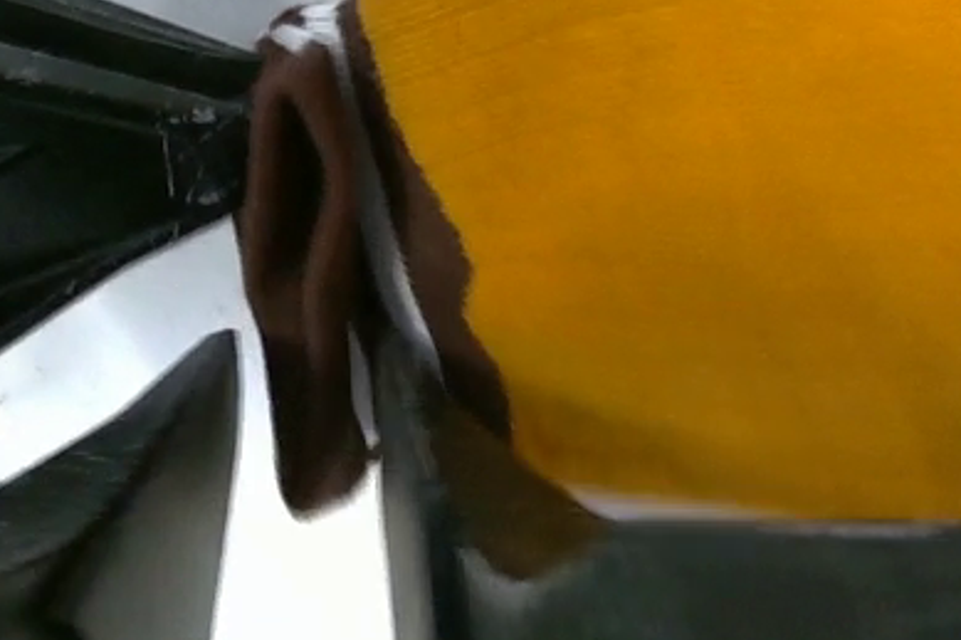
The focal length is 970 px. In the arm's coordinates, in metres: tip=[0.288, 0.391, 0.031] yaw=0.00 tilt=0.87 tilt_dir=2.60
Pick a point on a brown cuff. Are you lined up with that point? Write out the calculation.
Brown cuff: at (302, 292)
Spot straight below the gripper: (306, 357)
Gap right in the picture ≈ 0.002 m
Gap up in the picture ≈ 0.013 m
Picture right, in the arm's axes = (cos(yaw), sin(yaw)) = (cos(0.00), sin(0.00)) = (1.000, 0.000)
Picture up, in the arm's axes = (-sin(yaw), cos(yaw)) = (0.000, 1.000)
Move = gap right × picture right + gap up × picture up = 0.002 × (1.000, 0.000) + 0.013 × (0.000, 1.000) = (0.002, 0.013) m
Goal = tip + move = (0.288, 0.391) + (0.002, 0.013) = (0.290, 0.404) m
Length of the move = √(0.002² + 0.013²) = 0.013 m
Lined up (within 0.02 m)? 0.013 < 0.02, so yes
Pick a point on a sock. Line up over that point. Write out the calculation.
Sock: at (767, 144)
Spot straight below the gripper: (306, 357)
Gap right in the picture ≈ 0.057 m
Gap up in the picture ≈ 0.047 m
Picture right, in the arm's axes = (cos(yaw), sin(yaw)) = (cos(0.00), sin(0.00)) = (1.000, 0.000)
Picture up, in the arm's axes = (-sin(yaw), cos(yaw)) = (0.000, 1.000)
Move = gap right × picture right + gap up × picture up = 0.057 × (1.000, 0.000) + 0.047 × (0.000, 1.000) = (0.057, 0.047) m
Goal = tip + move = (0.288, 0.391) + (0.057, 0.047) = (0.345, 0.438) m
Length of the move = √(0.057² + 0.047²) = 0.074 m
Already lined up (within 0.02 m)? 0.074 ≥ 0.02, so no
